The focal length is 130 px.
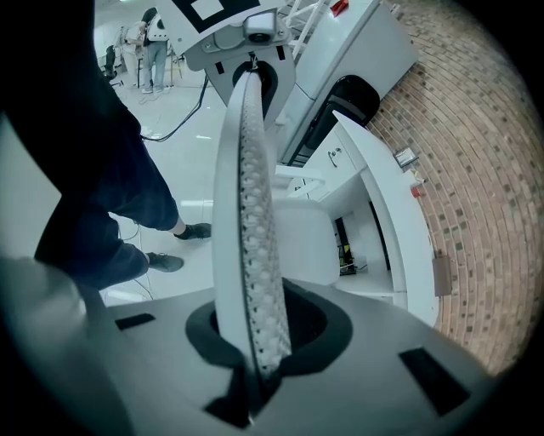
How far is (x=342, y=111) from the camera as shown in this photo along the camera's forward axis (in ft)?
2.213

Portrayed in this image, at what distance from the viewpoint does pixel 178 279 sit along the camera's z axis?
631mm

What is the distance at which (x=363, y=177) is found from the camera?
467 mm

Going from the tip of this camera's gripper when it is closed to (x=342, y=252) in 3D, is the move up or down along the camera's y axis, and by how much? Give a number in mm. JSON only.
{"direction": "down", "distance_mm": 276}

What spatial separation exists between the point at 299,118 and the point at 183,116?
1.345 m

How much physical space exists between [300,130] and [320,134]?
0.163m

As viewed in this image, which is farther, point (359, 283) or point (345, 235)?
point (345, 235)

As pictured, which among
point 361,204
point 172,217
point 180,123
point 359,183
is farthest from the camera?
point 180,123

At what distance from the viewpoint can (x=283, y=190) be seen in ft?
3.724

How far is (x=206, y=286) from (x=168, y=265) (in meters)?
0.260

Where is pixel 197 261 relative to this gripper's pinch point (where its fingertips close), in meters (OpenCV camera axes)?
(-0.451, 0.229, 0.603)

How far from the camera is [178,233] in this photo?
24.00 inches

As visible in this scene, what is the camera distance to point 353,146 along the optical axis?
0.488m

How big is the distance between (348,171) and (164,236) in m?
1.124

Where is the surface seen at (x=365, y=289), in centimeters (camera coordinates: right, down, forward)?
(41.6, 32.1, 44.7)

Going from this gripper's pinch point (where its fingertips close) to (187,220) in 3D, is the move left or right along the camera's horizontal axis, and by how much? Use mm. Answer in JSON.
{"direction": "left", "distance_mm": 558}

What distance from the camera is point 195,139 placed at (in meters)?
1.020

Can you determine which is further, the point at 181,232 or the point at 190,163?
the point at 190,163

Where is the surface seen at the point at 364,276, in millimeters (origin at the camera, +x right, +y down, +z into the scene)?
(621, 399, 699)

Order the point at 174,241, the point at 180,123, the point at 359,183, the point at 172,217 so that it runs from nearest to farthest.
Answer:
the point at 172,217, the point at 359,183, the point at 174,241, the point at 180,123

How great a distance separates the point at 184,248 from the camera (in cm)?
70.9

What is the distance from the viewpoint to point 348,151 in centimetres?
51.7

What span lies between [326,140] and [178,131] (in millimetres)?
1385

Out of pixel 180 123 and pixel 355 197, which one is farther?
pixel 180 123

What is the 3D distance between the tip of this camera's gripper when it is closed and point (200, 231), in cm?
75.5

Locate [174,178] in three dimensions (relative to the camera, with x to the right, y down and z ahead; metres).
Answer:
(-0.748, -0.296, 0.833)

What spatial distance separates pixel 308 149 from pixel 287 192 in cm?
41.4
